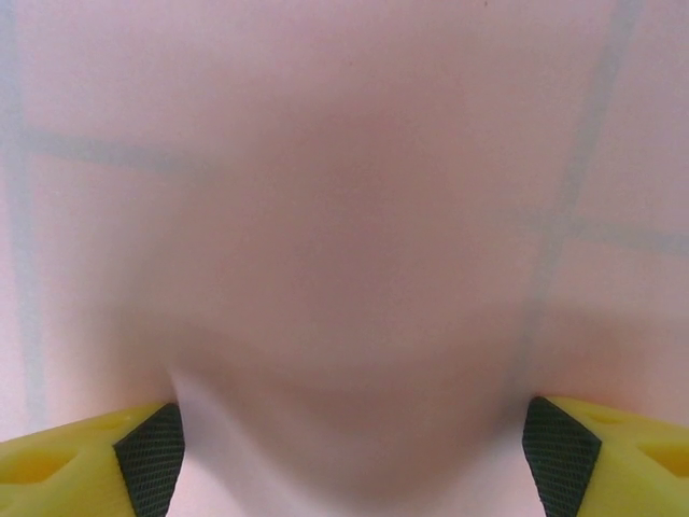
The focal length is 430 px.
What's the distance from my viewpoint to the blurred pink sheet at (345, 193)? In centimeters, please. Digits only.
7.6
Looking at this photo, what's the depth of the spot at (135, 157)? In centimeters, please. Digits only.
7.4
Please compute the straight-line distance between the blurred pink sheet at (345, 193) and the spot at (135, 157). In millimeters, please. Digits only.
37
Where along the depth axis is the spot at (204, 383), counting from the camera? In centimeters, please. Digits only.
8.9
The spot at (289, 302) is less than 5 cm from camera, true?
no
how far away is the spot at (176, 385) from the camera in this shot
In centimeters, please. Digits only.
8.9
